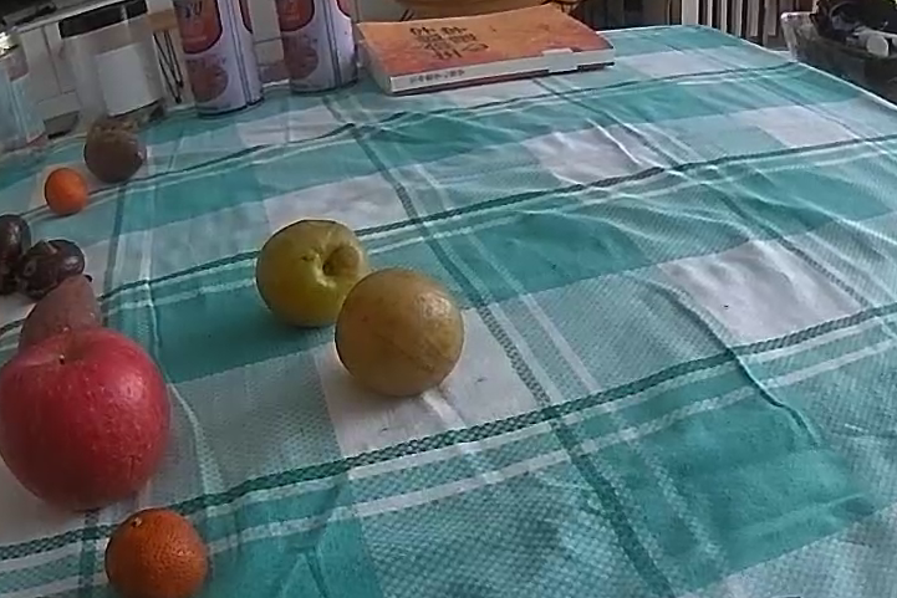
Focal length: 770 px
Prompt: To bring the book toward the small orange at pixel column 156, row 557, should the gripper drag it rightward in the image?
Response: No.

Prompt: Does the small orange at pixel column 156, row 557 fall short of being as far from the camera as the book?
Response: Yes.

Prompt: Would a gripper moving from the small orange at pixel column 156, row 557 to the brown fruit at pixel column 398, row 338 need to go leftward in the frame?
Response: No.

